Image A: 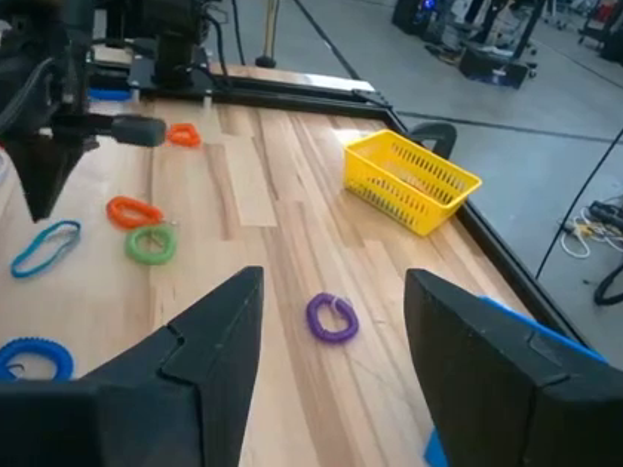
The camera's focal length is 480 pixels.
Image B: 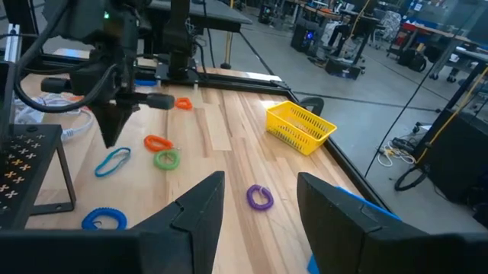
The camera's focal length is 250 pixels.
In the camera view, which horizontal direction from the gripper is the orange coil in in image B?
left
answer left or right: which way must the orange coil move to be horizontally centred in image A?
right
